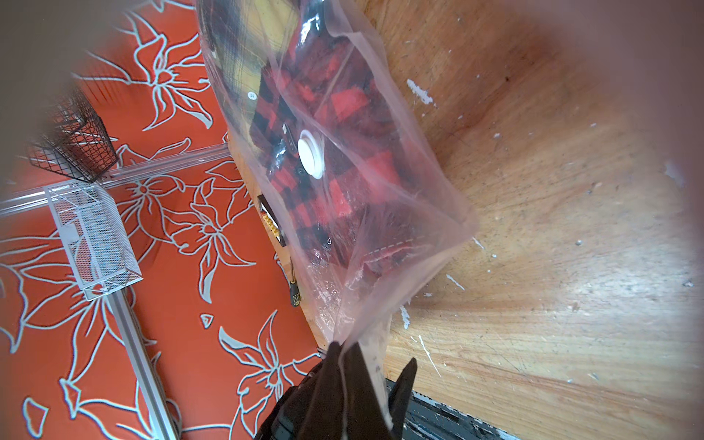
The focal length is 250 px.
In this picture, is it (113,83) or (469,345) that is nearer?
(469,345)

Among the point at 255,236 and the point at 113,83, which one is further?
the point at 255,236

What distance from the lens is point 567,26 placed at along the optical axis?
11.7cm

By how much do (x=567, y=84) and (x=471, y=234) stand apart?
4.19 inches

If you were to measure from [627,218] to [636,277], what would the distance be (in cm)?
3.0

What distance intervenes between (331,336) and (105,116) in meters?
0.731

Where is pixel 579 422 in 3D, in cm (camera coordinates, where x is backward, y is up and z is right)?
(-17.8, -14.0, 17.0)

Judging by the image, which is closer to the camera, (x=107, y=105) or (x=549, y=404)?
(x=549, y=404)

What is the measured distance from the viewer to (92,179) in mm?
665

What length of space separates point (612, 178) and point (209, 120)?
2.907ft

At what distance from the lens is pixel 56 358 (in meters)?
0.606

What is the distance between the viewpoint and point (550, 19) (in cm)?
12.1

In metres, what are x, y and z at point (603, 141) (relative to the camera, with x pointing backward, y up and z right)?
(-0.121, 0.034, 0.127)

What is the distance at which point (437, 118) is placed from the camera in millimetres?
188

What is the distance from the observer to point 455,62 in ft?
0.538

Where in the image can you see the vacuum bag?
(431, 213)

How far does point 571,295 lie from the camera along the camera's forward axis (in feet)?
0.507

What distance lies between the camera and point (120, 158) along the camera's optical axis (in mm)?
726
